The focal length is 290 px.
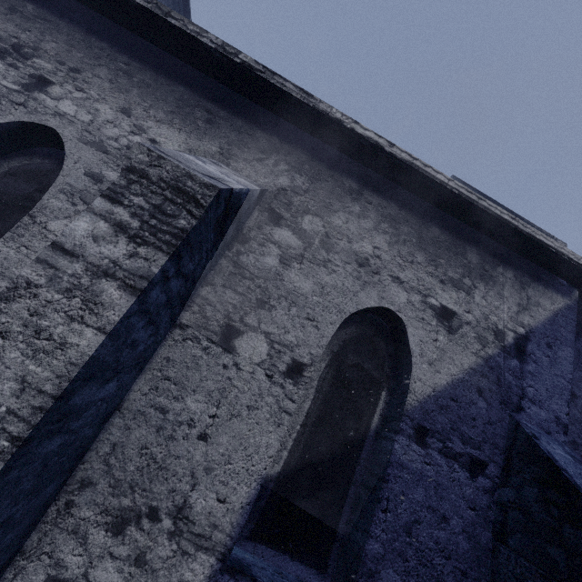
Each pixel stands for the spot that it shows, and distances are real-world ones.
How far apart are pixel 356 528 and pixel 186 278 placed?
9.24 feet

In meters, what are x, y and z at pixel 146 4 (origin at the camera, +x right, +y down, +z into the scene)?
(-1.69, -3.35, 3.40)

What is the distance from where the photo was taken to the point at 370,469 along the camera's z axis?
302cm

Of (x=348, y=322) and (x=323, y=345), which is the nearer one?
(x=323, y=345)

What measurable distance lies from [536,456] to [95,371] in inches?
150

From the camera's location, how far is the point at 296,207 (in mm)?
3537

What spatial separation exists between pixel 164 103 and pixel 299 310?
3109 millimetres

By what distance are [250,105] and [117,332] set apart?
354 cm

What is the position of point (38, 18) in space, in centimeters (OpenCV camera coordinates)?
(-319, -344, 368)

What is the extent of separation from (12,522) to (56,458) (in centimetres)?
37

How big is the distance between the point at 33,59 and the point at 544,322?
7076 mm

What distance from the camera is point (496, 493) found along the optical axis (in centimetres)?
291

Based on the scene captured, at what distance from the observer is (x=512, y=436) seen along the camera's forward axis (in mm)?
3068

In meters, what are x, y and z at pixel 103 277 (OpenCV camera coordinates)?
(-1.15, -0.08, 1.78)

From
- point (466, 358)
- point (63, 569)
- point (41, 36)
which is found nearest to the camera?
point (63, 569)

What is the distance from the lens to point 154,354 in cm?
269

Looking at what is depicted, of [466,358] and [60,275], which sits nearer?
[60,275]

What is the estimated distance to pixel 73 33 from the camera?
3.71 metres

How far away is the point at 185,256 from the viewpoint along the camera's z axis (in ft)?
7.23

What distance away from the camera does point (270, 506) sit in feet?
9.13

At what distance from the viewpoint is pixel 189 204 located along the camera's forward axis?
6.77 ft

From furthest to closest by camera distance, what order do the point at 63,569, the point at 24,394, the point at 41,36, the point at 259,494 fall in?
the point at 41,36, the point at 259,494, the point at 63,569, the point at 24,394

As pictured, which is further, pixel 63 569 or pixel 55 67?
pixel 55 67
